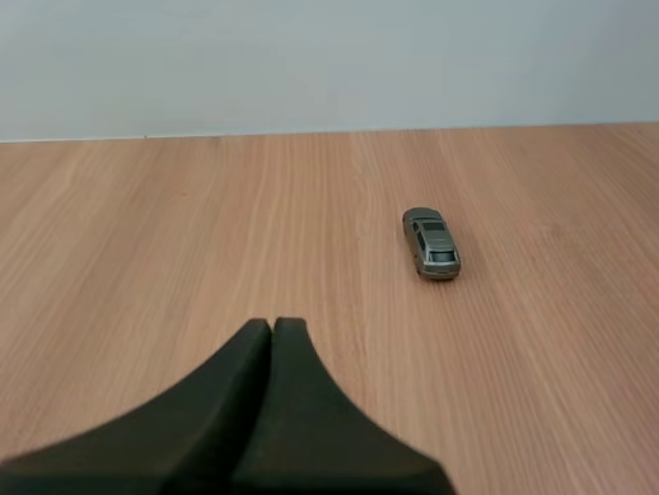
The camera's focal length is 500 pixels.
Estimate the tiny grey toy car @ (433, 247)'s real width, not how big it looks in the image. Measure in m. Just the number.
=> 0.027
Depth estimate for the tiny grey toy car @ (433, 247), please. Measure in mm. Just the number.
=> 308
